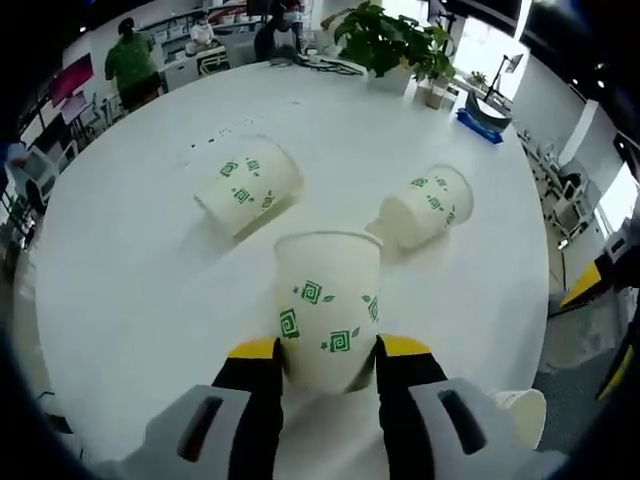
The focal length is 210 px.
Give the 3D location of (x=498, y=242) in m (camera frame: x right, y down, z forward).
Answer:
(0.252, 0.003, 0.232)

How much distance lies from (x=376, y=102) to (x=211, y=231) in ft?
1.567

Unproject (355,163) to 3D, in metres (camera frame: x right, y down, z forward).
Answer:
(0.041, -0.105, 0.274)

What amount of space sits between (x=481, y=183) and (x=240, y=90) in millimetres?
608

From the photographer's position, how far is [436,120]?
44.1 centimetres

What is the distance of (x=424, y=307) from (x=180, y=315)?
222mm

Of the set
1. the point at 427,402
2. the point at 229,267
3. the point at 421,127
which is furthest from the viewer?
the point at 421,127

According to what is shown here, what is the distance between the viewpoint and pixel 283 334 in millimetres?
102

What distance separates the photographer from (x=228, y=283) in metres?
0.170

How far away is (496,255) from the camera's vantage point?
219 mm

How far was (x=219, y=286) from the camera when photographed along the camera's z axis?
0.167 meters

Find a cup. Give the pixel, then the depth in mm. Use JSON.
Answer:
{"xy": [326, 305], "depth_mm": 95}

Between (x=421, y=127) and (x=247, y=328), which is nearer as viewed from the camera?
(x=247, y=328)

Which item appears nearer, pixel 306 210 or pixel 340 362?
pixel 340 362

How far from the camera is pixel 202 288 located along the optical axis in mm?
163

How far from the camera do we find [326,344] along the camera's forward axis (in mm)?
90

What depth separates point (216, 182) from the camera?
0.159 metres

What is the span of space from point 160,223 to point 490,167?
24.14 inches
